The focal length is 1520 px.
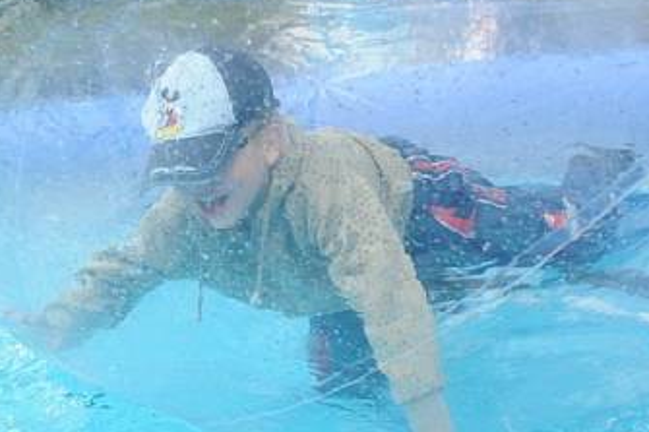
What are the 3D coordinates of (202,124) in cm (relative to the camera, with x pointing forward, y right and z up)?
(251, -20, 15)

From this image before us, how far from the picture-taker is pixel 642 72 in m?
2.56

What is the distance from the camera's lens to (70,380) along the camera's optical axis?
3.99m

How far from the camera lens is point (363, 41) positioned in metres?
2.47

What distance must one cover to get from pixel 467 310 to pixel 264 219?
1.28 feet

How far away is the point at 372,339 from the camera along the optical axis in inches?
108

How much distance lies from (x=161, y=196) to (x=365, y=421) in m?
0.63

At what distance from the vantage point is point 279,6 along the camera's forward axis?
8.05 feet

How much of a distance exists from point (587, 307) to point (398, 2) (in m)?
0.68

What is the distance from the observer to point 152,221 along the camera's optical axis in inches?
104

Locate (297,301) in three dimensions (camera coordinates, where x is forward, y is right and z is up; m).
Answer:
(2.78, -0.05, -0.15)

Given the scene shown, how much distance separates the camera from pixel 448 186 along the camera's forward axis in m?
2.59

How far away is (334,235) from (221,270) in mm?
213

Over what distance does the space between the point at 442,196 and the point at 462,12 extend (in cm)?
32

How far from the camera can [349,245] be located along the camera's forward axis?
8.86ft

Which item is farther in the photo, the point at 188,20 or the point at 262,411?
the point at 262,411

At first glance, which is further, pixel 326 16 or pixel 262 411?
pixel 262 411

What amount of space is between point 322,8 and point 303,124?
0.22 meters

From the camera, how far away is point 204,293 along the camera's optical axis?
277 cm

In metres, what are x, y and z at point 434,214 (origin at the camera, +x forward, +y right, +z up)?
(2.61, 0.19, 0.00)
